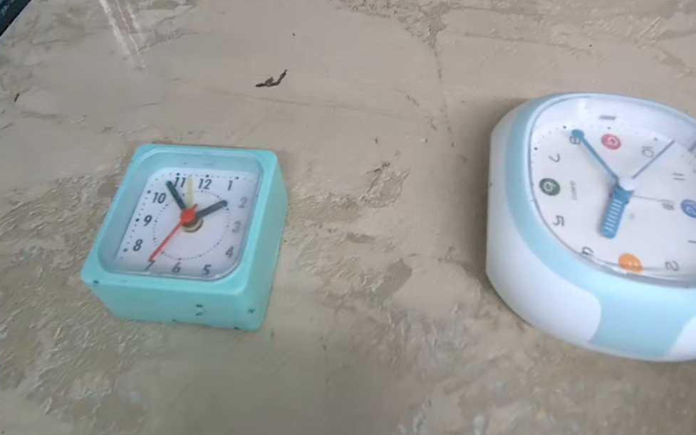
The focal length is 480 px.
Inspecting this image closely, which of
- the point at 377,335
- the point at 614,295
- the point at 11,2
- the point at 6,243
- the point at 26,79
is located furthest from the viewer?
the point at 11,2

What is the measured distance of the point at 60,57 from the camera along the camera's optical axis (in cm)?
27.1

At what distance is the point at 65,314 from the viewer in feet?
0.617

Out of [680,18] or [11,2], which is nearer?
[680,18]

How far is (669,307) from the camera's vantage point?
0.481ft

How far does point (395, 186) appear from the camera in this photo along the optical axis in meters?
0.216

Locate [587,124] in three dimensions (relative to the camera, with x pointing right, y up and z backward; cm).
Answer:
(9.7, 3.6, -19.0)

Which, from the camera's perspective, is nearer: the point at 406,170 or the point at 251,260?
the point at 251,260

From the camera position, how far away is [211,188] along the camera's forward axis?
0.181m

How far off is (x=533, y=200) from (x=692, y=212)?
5.9 centimetres

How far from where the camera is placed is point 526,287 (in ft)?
0.525

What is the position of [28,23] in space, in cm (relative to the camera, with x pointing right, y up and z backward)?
(-19.2, 11.0, -28.9)

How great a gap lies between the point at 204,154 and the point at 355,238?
2.68 inches

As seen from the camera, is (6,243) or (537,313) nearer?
(537,313)

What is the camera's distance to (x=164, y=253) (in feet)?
0.551

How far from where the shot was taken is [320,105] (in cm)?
24.6

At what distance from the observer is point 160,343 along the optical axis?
181 mm

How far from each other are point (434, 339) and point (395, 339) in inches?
0.56

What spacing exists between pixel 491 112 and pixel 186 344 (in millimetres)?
173

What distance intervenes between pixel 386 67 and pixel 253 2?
3.98 inches

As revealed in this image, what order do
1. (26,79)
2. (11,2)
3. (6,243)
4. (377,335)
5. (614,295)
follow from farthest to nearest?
1. (11,2)
2. (26,79)
3. (6,243)
4. (377,335)
5. (614,295)

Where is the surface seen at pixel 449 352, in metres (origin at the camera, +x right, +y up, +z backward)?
(0.037, -0.046, -0.176)

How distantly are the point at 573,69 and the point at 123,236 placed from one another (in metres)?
0.235
